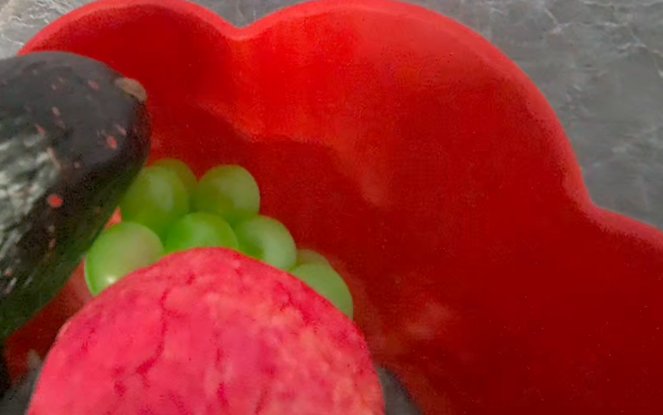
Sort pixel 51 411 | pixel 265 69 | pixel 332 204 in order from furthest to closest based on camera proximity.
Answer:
pixel 332 204 > pixel 265 69 > pixel 51 411

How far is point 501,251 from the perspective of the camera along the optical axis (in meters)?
0.156

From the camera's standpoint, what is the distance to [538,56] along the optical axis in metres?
0.189

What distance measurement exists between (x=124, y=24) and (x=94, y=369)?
0.106 metres

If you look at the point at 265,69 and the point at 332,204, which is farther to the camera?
the point at 332,204

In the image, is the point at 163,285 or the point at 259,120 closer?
the point at 163,285

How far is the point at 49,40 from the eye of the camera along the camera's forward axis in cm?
15.2

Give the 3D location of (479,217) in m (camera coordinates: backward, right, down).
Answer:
(-0.156, 0.034, 0.000)

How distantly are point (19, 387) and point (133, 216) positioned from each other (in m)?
0.059

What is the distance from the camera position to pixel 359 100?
15.6cm

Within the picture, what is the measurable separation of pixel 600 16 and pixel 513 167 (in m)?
0.075

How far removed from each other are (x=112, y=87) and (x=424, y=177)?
8.5 cm

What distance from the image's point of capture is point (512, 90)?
5.43 inches

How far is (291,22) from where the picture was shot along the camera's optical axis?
0.145 meters

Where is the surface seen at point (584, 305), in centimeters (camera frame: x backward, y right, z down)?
(-14.7, 5.3, 1.7)

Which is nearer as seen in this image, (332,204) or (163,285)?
(163,285)

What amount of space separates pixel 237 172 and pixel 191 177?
14 millimetres

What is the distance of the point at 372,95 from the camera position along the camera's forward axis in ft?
0.506

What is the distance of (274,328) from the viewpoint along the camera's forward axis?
0.084 meters

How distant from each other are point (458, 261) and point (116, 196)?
0.091 meters

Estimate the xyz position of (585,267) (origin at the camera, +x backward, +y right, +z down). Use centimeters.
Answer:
(-14.3, 5.2, 1.0)

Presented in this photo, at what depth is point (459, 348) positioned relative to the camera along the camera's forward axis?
17.4 centimetres

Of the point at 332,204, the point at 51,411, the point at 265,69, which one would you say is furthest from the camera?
the point at 332,204
